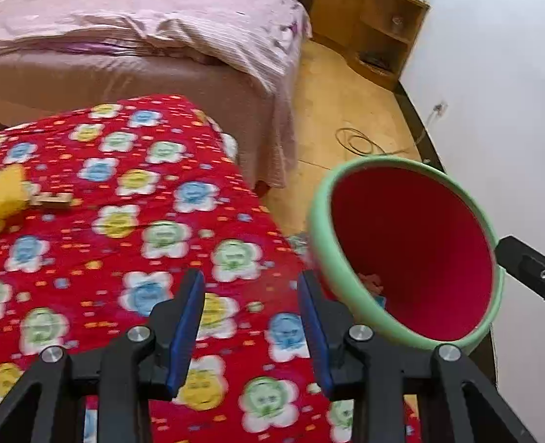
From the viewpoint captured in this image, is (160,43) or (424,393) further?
(160,43)

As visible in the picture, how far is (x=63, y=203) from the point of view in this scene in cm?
21.8

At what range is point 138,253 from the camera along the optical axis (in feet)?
0.711

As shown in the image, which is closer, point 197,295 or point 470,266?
point 197,295

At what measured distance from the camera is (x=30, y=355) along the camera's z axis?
0.140 meters

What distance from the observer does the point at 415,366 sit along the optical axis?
68mm

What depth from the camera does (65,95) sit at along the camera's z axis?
714 millimetres

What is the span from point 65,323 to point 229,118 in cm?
67.3

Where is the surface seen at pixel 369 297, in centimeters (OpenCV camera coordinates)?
(7.4, 5.8, 21.7)

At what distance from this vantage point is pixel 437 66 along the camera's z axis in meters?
1.477

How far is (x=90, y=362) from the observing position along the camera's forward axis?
63 millimetres

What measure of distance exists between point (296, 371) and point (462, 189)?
30.5cm

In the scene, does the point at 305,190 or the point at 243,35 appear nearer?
the point at 243,35

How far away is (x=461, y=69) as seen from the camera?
1.213 m

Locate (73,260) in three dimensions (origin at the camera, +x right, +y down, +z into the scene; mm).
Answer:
(-153, 33, 196)

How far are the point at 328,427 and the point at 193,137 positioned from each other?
30.5cm

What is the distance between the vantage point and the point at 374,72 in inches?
83.51

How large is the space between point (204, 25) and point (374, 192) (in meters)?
0.598

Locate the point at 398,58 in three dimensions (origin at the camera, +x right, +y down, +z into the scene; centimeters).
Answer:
(106.0, -130.9, 205.7)

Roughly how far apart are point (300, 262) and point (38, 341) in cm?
21.3

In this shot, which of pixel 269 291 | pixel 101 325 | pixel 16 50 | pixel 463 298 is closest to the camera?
pixel 101 325

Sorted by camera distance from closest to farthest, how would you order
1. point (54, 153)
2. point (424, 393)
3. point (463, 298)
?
point (424, 393) → point (54, 153) → point (463, 298)
